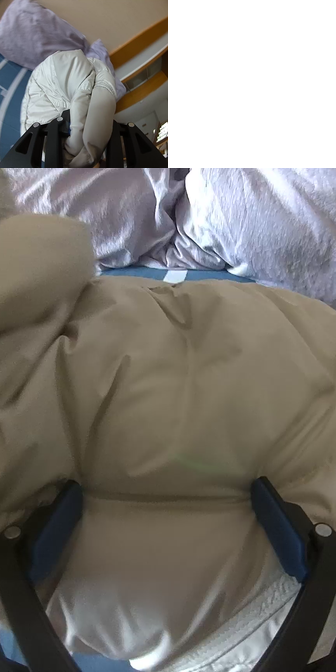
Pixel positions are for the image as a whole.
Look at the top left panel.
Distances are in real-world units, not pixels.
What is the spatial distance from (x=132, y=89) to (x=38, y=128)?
1.968m

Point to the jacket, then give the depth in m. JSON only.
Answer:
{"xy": [97, 109], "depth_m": 0.074}

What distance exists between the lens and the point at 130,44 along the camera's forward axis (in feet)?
1.695

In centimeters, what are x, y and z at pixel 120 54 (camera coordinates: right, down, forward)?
(30.2, -24.4, 58.7)

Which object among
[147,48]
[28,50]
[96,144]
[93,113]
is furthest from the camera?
[147,48]

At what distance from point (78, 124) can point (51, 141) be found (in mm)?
31

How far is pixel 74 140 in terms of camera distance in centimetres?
6.0

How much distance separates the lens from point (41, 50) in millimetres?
302

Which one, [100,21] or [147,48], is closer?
[100,21]

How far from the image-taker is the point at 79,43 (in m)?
0.396

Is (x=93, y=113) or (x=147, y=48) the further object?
(x=147, y=48)

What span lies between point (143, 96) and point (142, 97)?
0.036 m

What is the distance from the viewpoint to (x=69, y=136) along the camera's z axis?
6.6 cm

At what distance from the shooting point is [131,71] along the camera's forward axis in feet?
2.514

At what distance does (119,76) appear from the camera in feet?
2.620

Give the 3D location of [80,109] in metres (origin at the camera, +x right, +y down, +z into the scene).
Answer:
(-0.004, 0.027, 0.080)

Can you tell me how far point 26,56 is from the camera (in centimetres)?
29.2

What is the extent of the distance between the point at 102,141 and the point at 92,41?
52.4cm
